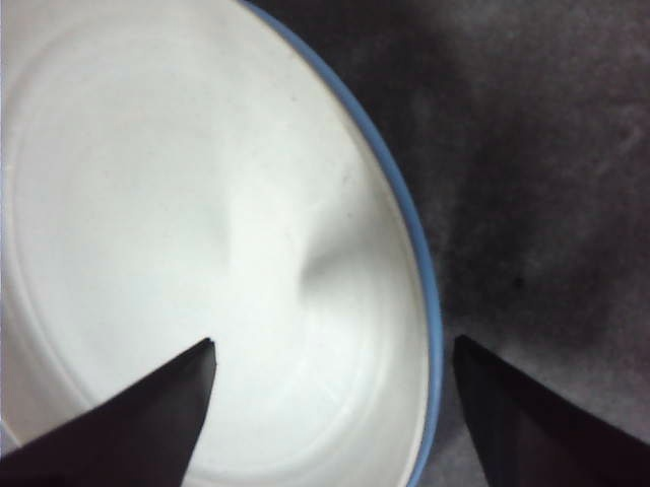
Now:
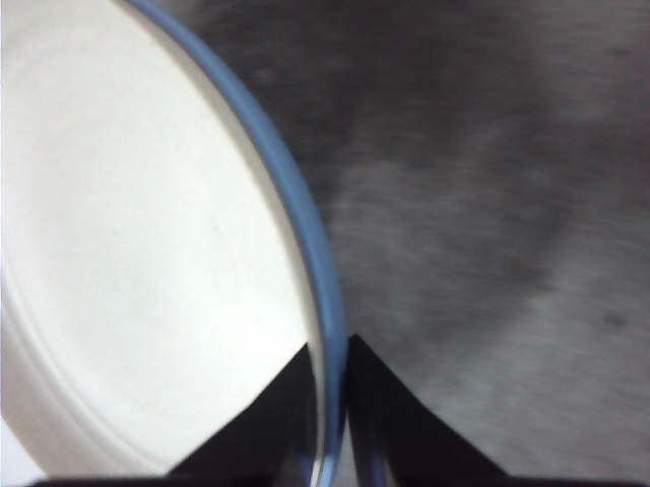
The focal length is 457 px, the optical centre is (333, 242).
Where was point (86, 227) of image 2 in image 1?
out of view
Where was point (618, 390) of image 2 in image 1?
hidden
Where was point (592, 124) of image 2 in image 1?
[461, 39]
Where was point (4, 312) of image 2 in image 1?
out of view
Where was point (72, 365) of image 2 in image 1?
out of view
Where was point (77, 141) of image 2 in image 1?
out of view
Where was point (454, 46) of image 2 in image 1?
out of view
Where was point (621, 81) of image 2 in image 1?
out of view
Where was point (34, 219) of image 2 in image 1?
out of view
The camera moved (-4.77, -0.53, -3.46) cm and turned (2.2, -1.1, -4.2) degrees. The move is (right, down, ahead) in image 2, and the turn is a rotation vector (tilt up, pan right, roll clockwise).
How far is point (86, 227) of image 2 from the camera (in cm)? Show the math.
Same point in image 1: out of view, so can't triangulate
Estimated depth ≈ 18.4 cm
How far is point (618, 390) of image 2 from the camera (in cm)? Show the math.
Same point in image 1: hidden, so can't triangulate
Estimated depth ≈ 16.1 cm
